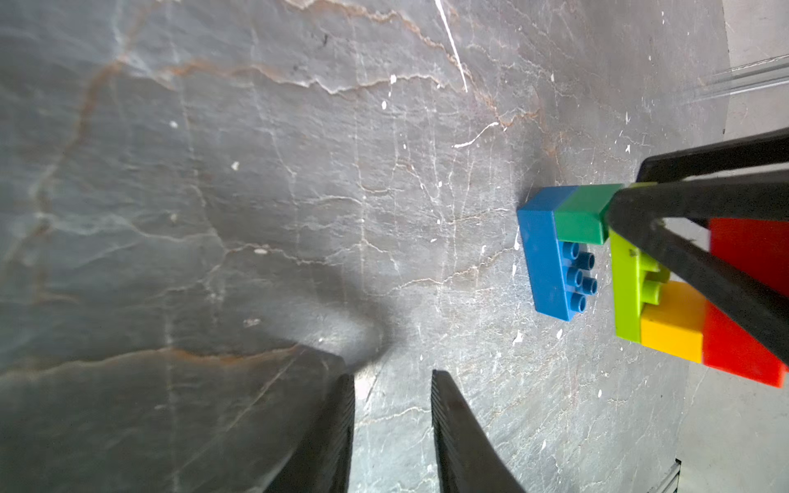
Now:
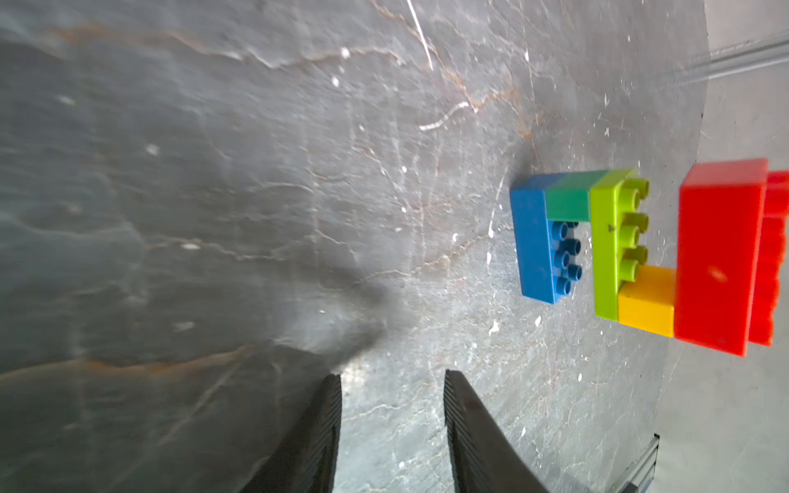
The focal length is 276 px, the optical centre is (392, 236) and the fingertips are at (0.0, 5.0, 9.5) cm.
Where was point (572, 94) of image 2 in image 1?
[595, 113]
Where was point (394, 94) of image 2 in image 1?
[433, 115]
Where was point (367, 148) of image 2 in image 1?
[409, 164]
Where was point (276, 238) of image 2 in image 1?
[329, 246]
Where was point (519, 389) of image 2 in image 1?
[540, 401]
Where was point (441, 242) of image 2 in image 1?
[471, 253]
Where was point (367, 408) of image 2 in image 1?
[401, 409]
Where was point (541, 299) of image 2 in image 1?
[555, 315]
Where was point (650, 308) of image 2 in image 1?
[676, 333]
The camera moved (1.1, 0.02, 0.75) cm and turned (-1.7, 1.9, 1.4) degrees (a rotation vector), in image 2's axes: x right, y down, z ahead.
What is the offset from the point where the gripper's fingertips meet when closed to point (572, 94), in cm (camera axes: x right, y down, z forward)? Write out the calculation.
In image 1: (595, 113)
Lens distortion: small
Corrected for the turn = (595, 113) rotated by (1.7, -1.9, -1.4) degrees = (581, 101)
Shift in x = 581 − 572 = 9 px, too small to triangulate
Depth by eye ≈ 19.1 cm
Right of the camera ≈ 12.5 cm
Down from the camera ≈ -9.2 cm
Offset = (right, down, depth) − fingertips = (12.5, -9.2, 19.1) − (0.0, 5.0, 9.5) = (12.5, -14.2, 9.6) cm
Between the fingers? no
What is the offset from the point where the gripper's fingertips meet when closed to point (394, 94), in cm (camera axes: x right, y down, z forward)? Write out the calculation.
In image 1: (433, 115)
Lens distortion: small
Corrected for the turn = (433, 115) rotated by (1.7, -1.9, -1.4) degrees = (421, 105)
Shift in x = 421 − 394 = 27 px
Pixels from centre = 421 − 392 = 29 px
Depth = (focal length × move right − pixels from centre × move ahead) / shift = (276 × 1.1 − 29 × 0.75) / 27 = (303.6 − 21.75) / 27 = 281.85 / 27 = 10.4 cm
Right of the camera ≈ 0.1 cm
Down from the camera ≈ -5.0 cm
Offset = (right, down, depth) − fingertips = (0.1, -5.0, 10.4) − (0.0, 5.0, 9.5) = (0.1, -10.0, 0.9) cm
Between the fingers? no
